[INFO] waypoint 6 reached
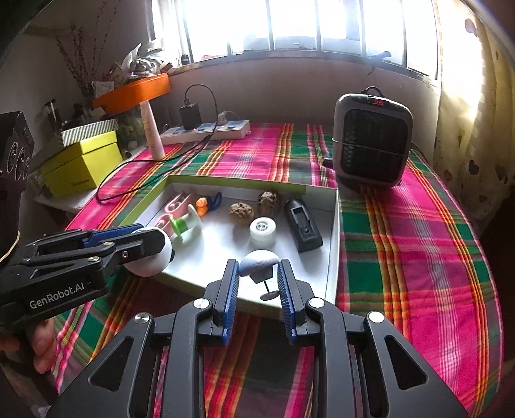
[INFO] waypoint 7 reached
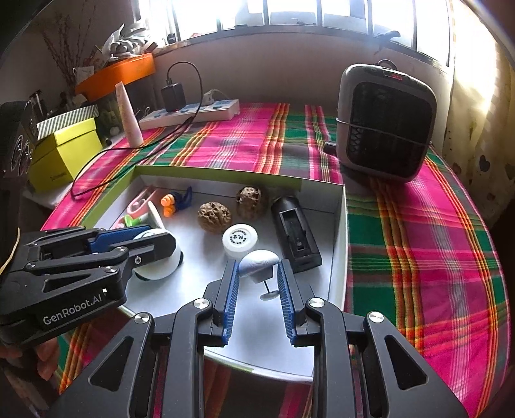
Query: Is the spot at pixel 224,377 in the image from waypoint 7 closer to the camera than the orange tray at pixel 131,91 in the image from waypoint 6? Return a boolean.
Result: True
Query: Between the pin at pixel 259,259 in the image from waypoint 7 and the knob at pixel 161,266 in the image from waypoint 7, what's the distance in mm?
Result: About 81 millimeters.
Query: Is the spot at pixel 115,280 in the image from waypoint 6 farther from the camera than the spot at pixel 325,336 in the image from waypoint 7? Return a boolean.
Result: True
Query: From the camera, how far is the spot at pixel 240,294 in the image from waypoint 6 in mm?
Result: About 170 millimeters.
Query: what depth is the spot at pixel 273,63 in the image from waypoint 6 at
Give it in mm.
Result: About 455 millimeters.
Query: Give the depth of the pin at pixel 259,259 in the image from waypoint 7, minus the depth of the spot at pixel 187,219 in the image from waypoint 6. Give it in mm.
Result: -103 millimeters.
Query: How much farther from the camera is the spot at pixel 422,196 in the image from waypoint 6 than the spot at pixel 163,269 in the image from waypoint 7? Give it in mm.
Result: 102 millimeters.
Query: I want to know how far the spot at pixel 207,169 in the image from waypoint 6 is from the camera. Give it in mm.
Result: About 343 millimeters.
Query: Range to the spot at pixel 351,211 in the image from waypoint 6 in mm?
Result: About 233 millimeters.
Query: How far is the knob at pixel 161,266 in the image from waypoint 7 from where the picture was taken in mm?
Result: About 137 millimeters.
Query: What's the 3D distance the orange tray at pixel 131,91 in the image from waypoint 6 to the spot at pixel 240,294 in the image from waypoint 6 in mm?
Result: About 600 millimeters.
